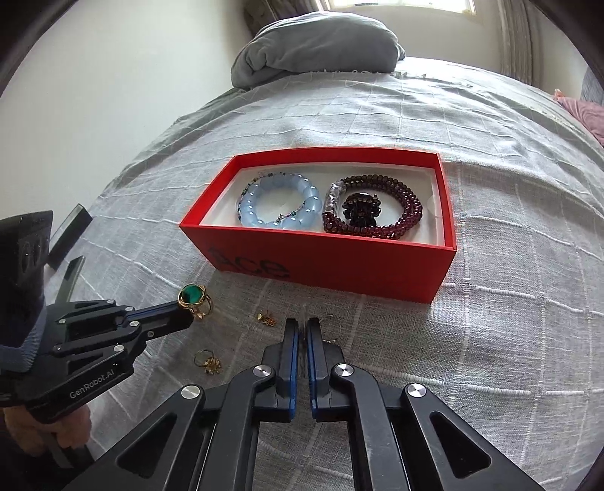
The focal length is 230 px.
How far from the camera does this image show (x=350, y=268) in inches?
5.06

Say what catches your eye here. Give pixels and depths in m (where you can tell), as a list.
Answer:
- blue bead bracelet (279,206)
- dark red bracelet (377,211)
- red box (339,264): 0.129 m

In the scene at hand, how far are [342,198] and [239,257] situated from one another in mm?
82

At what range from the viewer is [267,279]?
175 mm

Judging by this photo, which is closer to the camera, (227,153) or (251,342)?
(251,342)

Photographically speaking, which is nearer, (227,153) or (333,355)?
(333,355)

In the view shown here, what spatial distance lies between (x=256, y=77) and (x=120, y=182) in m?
0.55

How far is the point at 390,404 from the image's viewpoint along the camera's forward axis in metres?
0.06

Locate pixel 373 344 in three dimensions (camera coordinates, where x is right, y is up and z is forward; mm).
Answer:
(42, -47, 130)

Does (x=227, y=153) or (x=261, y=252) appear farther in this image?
(x=227, y=153)

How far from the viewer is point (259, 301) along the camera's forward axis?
0.17 m

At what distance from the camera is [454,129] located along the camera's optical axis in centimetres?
23.7

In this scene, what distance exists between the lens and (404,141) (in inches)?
9.48

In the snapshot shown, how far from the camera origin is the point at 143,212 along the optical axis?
316 mm

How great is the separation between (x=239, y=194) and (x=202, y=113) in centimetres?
70.8

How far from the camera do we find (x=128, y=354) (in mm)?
95

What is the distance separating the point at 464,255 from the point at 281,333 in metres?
0.14

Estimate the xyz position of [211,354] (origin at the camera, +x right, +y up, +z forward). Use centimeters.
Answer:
(-6.7, -6.4, 15.3)
